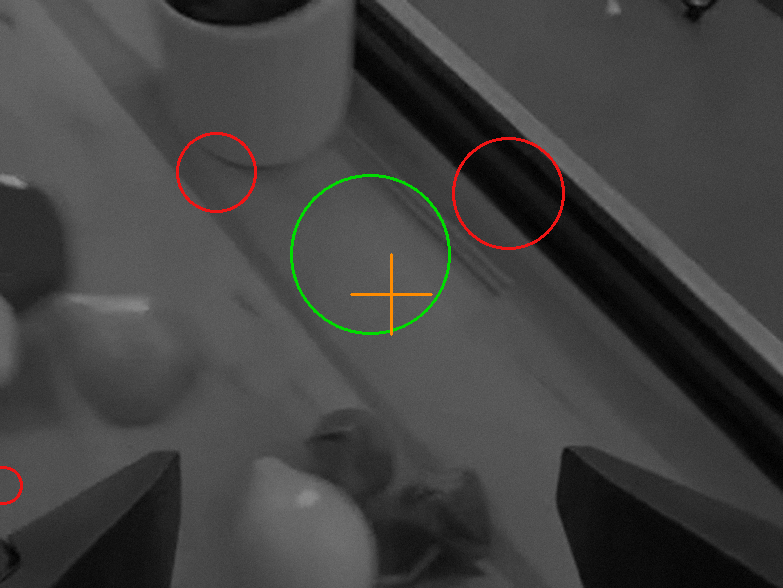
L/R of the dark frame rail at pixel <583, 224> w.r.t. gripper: right
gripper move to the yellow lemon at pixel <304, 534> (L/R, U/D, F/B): 14 mm left, 66 mm down and 78 mm forward
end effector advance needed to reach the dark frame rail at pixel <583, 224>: 173 mm
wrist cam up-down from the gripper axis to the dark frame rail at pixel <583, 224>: 8 mm up
